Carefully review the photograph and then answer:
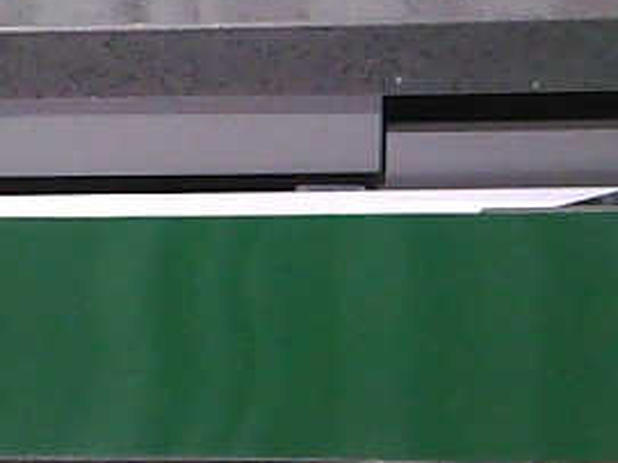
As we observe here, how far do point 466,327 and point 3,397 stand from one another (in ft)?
0.470

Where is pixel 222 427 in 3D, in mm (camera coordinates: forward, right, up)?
(310, -24, -54)

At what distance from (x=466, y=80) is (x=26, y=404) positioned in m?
0.326

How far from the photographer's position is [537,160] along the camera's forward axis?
613 mm

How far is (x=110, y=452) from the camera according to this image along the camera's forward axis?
0.983 feet

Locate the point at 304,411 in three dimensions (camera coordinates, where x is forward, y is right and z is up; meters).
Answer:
(0.316, -0.001, -0.051)

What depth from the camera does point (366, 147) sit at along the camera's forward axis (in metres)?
0.609

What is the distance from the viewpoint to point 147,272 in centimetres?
39.1

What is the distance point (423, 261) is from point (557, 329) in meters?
0.059

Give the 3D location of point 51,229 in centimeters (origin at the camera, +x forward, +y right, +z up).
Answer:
(42.1, -9.8, 0.1)

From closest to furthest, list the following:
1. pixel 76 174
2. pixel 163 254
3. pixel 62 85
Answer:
pixel 163 254 < pixel 62 85 < pixel 76 174

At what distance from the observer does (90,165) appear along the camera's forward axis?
2.026 feet

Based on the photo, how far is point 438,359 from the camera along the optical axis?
0.338m

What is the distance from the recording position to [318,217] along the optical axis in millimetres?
426

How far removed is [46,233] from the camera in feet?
1.370

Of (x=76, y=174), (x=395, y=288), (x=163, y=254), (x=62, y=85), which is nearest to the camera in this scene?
(x=395, y=288)

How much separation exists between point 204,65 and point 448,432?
0.317 m

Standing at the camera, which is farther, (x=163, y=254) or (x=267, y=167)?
(x=267, y=167)

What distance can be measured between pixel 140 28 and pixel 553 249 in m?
0.265

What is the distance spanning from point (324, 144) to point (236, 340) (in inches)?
10.76

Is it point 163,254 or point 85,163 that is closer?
point 163,254

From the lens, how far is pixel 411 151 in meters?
0.613
